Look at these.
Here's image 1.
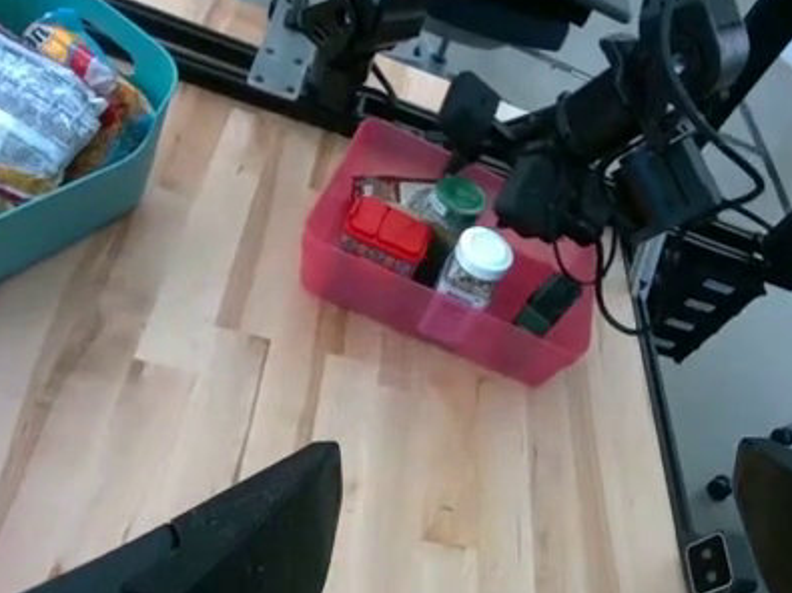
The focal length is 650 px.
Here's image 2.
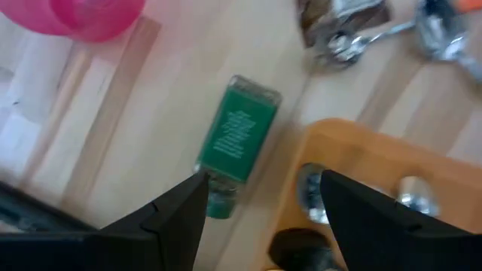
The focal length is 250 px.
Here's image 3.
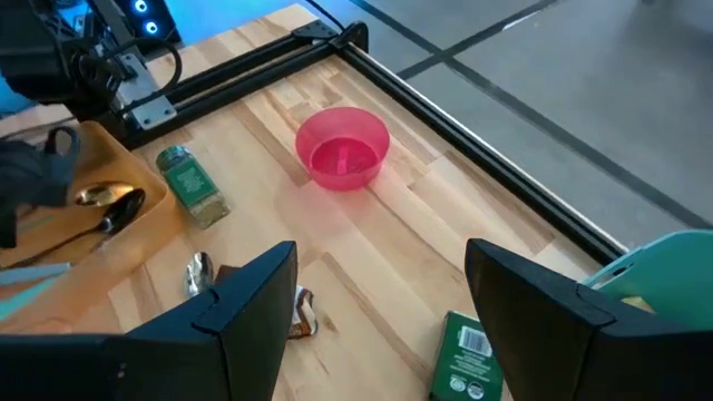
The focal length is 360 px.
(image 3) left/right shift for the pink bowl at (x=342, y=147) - Left 0.028 m
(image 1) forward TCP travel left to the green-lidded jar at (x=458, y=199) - 0.443 m
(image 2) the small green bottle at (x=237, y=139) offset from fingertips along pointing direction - 0.072 m
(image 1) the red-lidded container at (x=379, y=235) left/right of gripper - Left
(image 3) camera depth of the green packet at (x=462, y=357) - 0.321 m
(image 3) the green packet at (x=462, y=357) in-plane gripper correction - Right 0.086 m, down 0.190 m
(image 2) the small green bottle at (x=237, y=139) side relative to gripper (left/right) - Left
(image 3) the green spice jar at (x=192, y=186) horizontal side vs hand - Left
